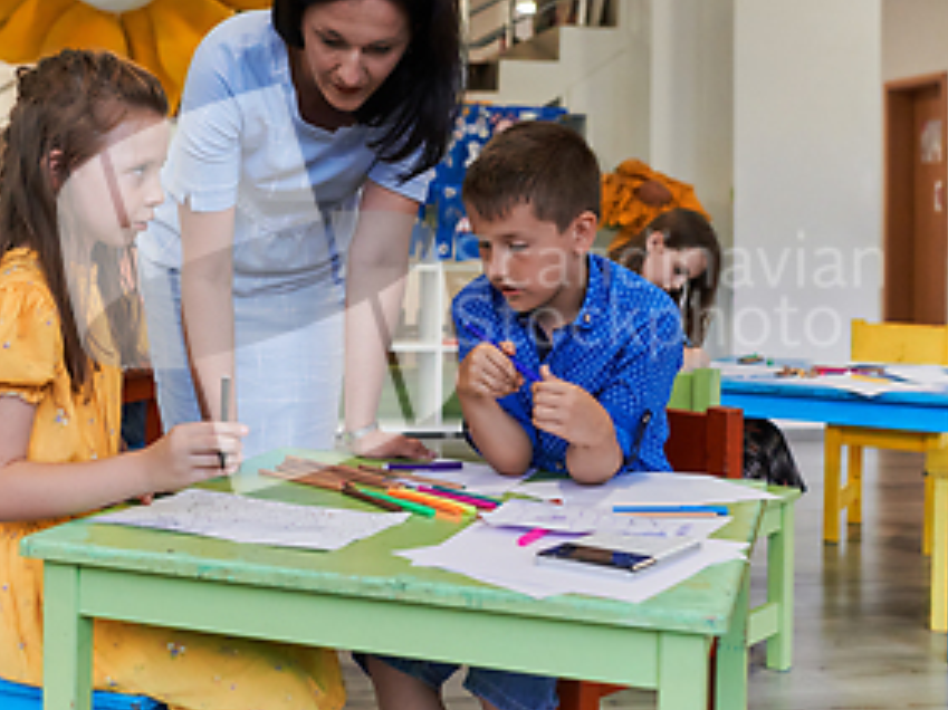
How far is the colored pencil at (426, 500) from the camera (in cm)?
111.9
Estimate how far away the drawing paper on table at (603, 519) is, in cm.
108.1
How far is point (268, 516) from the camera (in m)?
1.043
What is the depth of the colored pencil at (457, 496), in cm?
117.6
